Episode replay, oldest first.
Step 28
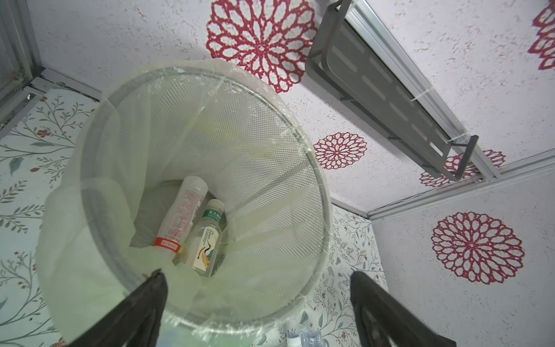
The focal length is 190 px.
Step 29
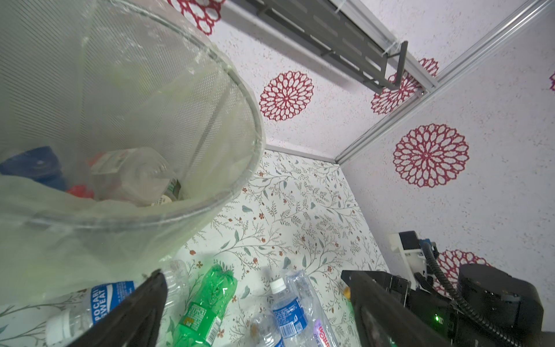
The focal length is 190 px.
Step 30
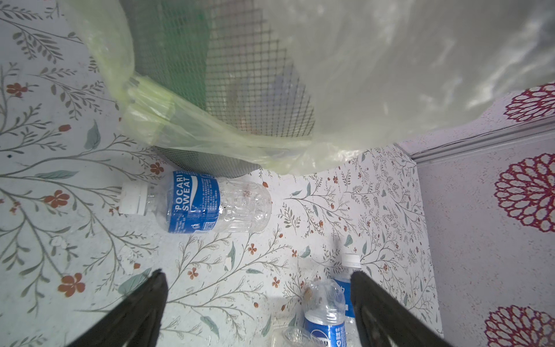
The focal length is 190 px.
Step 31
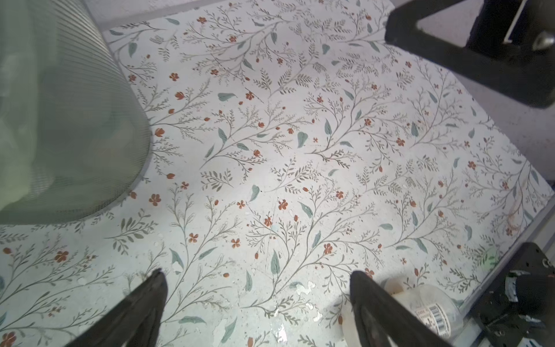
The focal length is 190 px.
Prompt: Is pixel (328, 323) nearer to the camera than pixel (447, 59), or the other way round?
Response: pixel (447, 59)

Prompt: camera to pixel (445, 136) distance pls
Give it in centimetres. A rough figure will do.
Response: 40 cm

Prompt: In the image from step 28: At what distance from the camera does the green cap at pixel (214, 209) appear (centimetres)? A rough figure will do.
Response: 43 cm

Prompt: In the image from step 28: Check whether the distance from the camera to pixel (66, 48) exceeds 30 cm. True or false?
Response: true

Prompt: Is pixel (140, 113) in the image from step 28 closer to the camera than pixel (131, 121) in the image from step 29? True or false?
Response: true

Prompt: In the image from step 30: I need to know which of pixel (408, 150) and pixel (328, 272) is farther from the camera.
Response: pixel (408, 150)

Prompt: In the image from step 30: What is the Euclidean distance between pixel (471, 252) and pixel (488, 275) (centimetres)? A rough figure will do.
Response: 6 cm

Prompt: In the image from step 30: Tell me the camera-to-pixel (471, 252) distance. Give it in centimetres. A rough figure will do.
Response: 59 cm

